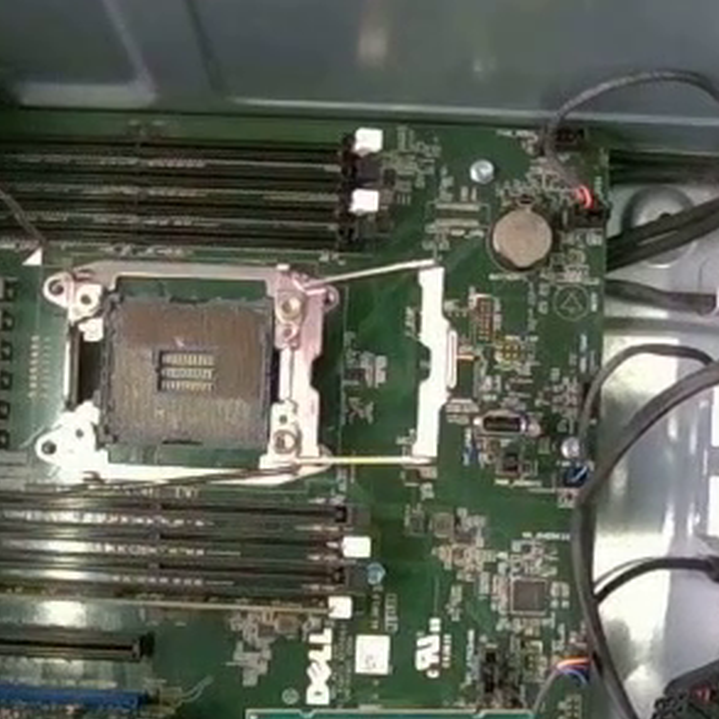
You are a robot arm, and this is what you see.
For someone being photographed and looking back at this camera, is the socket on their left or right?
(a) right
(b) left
a

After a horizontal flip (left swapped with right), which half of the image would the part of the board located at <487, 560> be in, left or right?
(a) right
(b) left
b

